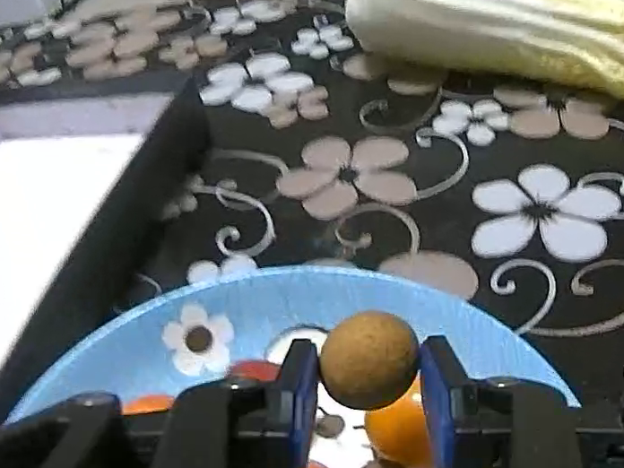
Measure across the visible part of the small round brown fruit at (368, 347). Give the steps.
Actual size ~ 2.0 cm
Endpoints: (368, 312), (368, 409)
Size in pixels = 409 - 312 = 97 px
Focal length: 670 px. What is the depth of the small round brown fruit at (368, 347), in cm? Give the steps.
Distance from the camera = focal length * actual size / size in pixels = 670 * 2.0 / 97 = 13.8 cm
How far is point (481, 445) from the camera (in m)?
0.09
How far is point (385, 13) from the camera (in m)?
0.39
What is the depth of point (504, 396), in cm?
9.6
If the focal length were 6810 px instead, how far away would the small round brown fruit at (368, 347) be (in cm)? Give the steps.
Distance from the camera = focal length * actual size / size in pixels = 6810 * 2.0 / 97 = 140.4 cm
